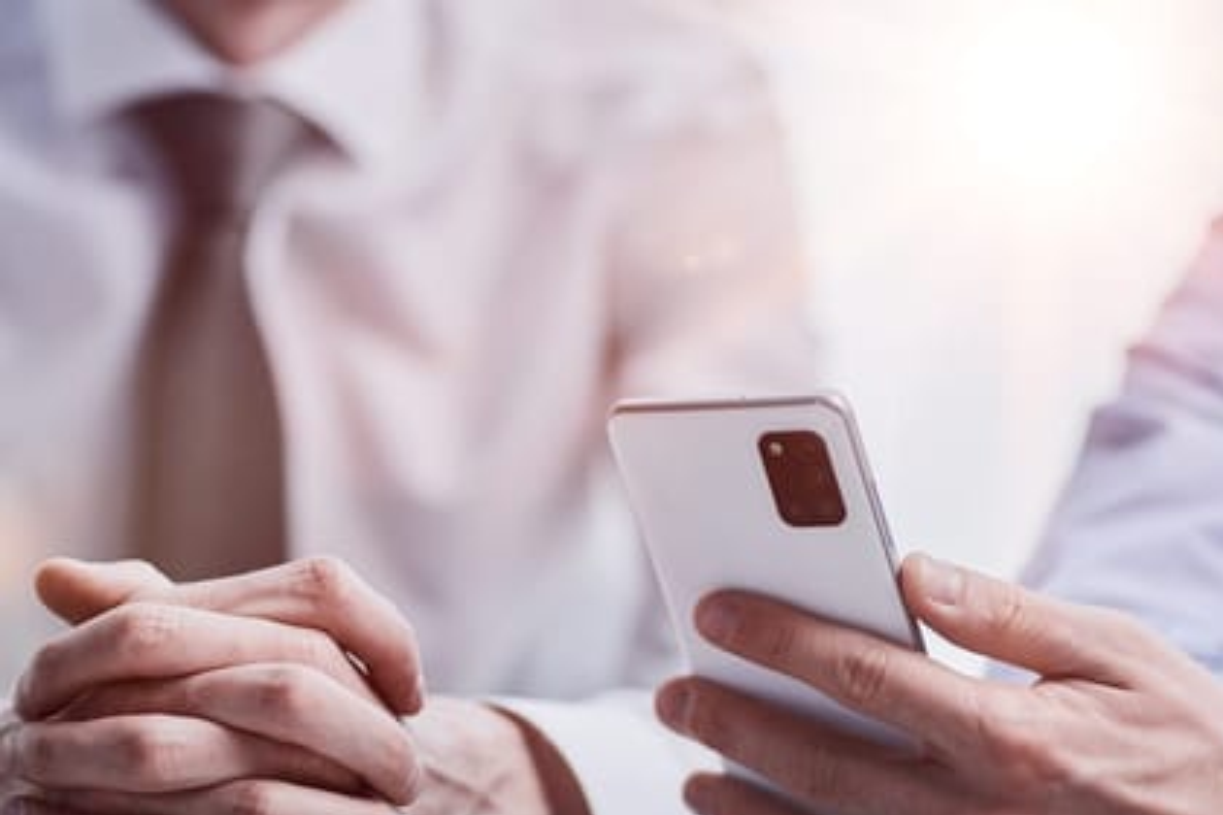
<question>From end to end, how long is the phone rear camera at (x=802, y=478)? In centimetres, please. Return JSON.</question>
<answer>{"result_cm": 3.0}</answer>
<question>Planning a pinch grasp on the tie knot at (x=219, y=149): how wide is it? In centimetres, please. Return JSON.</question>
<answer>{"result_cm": 5.5}</answer>
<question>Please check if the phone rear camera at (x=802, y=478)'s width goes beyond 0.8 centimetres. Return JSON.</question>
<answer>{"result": true}</answer>
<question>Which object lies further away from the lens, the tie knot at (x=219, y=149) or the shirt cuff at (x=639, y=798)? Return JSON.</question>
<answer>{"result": "tie knot"}</answer>
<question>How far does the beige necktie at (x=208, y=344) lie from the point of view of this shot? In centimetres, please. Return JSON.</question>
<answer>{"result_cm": 132.0}</answer>
